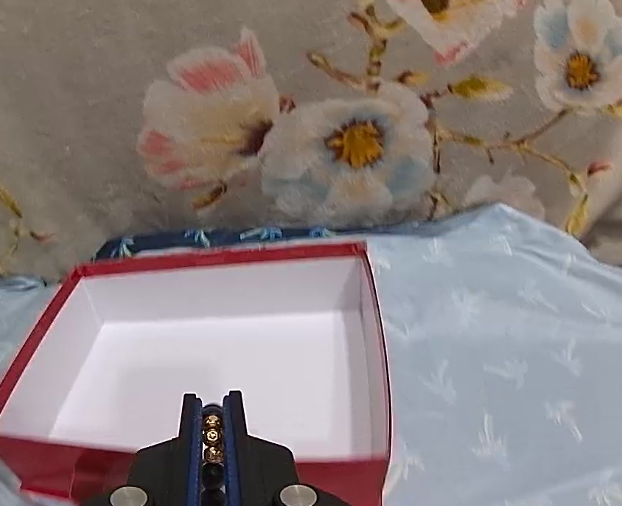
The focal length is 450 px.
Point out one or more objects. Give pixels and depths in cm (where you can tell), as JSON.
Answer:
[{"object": "black bead bracelet", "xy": [213, 476]}, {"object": "floral cushion", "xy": [285, 23], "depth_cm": 43.6}]

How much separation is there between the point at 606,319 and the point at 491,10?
0.37 metres

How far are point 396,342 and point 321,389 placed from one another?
10.8cm

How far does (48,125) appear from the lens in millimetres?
479

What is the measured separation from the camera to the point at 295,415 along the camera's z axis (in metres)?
0.40

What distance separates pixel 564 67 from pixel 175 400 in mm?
586

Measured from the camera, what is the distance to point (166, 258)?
1.566 ft

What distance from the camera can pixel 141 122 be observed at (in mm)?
493

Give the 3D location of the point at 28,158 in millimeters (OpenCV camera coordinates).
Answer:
(-359, -132, 505)

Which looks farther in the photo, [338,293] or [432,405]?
[338,293]

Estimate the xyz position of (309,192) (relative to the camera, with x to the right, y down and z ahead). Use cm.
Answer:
(-0.1, -7.7, 58.5)

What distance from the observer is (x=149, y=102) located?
18.83 inches

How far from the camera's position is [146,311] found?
0.51 m

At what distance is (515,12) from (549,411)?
0.42 metres

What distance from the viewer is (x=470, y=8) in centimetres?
43.2

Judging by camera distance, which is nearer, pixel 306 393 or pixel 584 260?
pixel 306 393

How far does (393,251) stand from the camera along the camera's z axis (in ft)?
1.85

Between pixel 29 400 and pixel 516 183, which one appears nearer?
pixel 29 400
